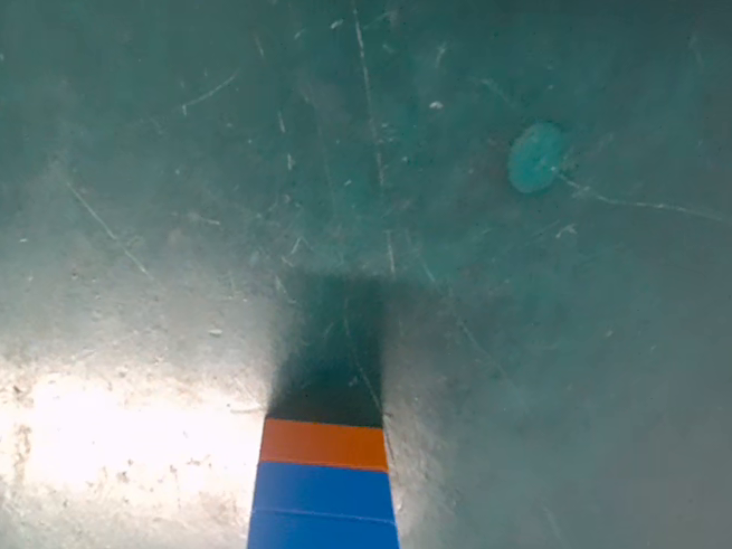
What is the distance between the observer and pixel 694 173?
197mm

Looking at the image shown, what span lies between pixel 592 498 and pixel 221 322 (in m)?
0.10

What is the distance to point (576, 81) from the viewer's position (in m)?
0.19

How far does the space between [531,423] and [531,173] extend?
6.0 centimetres

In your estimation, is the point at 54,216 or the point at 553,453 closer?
the point at 54,216

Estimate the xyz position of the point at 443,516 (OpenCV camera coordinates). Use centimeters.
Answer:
(1.8, 6.1, 21.6)

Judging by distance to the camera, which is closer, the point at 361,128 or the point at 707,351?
the point at 361,128

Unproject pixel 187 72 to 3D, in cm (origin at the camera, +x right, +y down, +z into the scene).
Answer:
(-4.4, -4.6, 18.0)

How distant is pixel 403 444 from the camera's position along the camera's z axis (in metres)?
0.21

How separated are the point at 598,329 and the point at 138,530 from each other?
13.4 cm

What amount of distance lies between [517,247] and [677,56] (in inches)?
1.98

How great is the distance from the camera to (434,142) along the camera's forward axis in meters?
0.19

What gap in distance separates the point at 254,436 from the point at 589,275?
9.2 cm

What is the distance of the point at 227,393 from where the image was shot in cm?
20.2

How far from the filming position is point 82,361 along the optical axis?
0.20 meters

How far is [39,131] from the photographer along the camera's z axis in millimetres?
180

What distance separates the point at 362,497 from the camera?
0.583 ft

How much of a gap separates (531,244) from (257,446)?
0.09m

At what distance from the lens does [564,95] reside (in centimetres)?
18.9

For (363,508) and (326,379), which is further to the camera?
(326,379)

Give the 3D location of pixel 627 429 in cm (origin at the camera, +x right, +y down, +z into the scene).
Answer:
(6.2, 3.7, 21.3)
